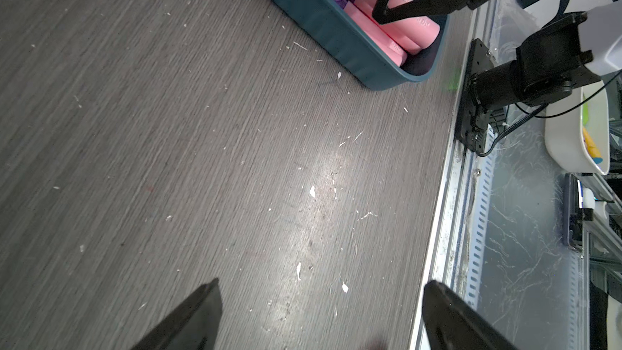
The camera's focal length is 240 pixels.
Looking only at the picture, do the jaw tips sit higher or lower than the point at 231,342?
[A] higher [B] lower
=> A
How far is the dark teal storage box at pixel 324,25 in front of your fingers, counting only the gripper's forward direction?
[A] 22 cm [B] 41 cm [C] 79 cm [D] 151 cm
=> A
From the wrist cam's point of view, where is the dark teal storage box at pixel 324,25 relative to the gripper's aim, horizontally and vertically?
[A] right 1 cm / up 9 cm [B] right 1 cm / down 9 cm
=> A
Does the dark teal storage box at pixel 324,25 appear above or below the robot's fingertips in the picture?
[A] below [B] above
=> B
